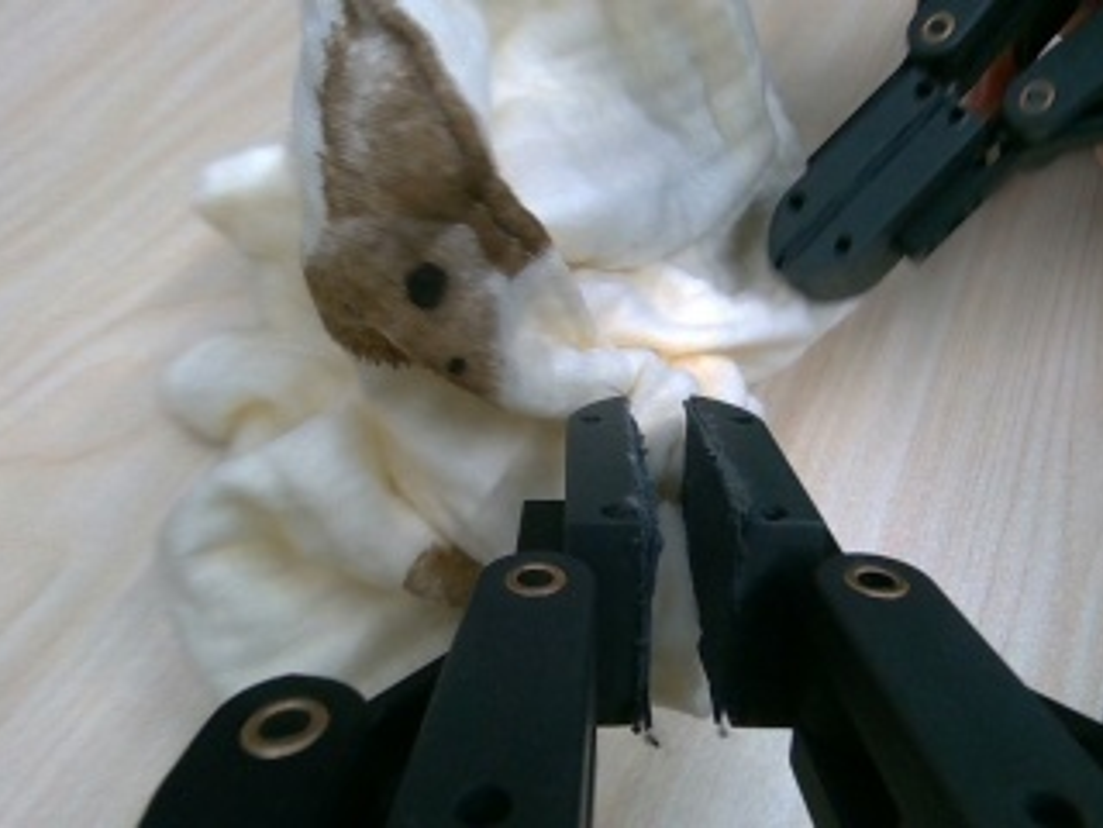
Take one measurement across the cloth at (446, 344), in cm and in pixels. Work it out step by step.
Actual size ~ 10.7 cm
Opposite edges: (220, 336), (795, 358)
Size in the image = sqrt((795 - 220)**2 + (358 - 336)**2) = 575 px
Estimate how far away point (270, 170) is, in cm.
11.3
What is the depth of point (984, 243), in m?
0.191
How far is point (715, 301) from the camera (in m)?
0.122
